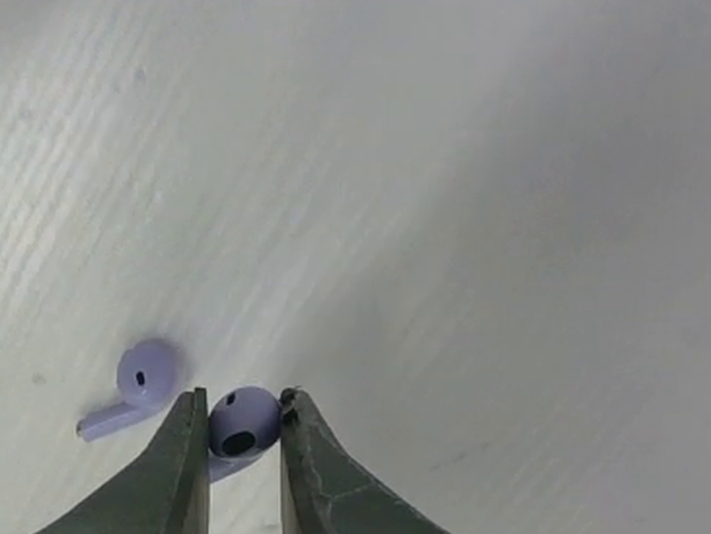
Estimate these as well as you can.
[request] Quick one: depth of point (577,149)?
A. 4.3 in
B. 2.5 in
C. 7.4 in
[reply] C
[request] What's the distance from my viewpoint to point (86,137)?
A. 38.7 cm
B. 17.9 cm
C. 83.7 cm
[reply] B
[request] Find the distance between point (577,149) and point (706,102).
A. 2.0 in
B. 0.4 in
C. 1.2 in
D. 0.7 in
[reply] C
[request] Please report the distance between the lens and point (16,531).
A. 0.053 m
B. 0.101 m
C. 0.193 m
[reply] C
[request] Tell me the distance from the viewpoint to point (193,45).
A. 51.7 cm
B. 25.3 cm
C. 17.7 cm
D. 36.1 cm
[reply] C
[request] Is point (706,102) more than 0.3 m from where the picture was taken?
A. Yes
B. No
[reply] B
